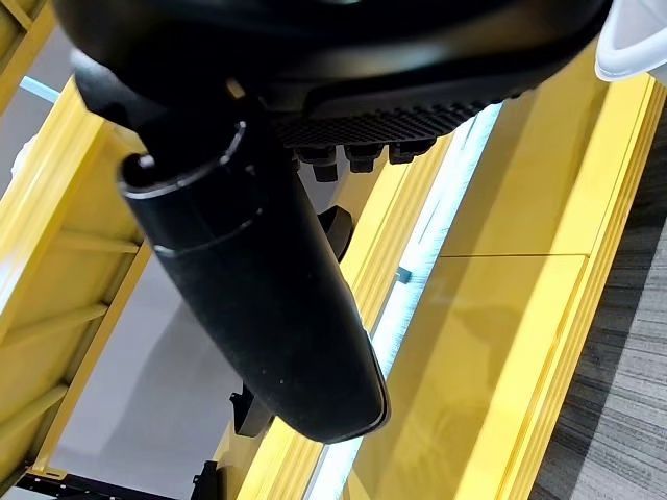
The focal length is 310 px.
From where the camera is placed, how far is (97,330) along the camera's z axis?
2.217ft

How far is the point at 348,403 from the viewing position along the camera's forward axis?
7.3cm

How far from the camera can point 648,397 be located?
1.796ft

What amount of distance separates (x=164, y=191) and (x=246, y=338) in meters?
0.03

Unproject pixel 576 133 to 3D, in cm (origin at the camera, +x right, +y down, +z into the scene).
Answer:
(54.0, -27.8, 69.5)

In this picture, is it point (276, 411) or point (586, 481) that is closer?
point (276, 411)

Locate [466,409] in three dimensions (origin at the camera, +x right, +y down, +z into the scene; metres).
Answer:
(0.270, 0.301, 0.633)

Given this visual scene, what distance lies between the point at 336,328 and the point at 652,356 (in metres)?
0.79

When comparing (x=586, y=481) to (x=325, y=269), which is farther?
(x=586, y=481)

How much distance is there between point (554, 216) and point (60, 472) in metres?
1.26

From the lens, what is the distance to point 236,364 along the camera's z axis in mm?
63

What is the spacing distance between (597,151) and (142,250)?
94.4 cm

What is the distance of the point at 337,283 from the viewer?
64 mm

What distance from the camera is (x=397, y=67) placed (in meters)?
0.04

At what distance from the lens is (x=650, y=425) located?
0.53 meters

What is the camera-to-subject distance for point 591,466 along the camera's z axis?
0.58m

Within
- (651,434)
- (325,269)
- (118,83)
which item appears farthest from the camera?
(651,434)

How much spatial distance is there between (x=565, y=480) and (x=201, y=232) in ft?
2.69

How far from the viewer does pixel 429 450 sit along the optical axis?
67.2 cm

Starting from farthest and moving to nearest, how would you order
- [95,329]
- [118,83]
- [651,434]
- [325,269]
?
[95,329] > [651,434] > [325,269] > [118,83]

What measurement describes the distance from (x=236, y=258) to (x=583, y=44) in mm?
59

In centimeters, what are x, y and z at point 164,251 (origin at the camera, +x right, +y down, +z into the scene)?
(-2.7, -0.1, 5.0)
